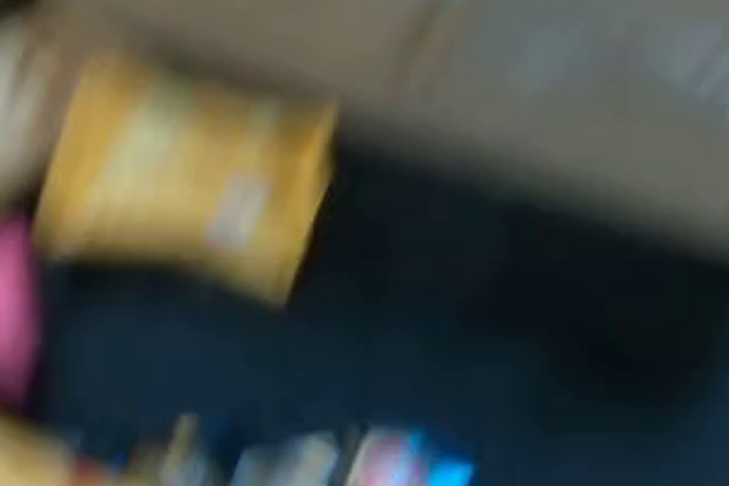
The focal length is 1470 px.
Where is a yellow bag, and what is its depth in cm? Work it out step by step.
Location: (183, 173)
Edge pixels: (56, 147), (318, 211)
Span in pixels = √((318 - 56)² + (211 - 147)²) = 270 px
Real span ≈ 8.8 cm
Distance = focal length · real span / span in pixels = 1470 · 8.8 / 270 = 47.9 cm
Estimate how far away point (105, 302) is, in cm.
47.4
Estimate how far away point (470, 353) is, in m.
0.484
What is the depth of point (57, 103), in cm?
50.7
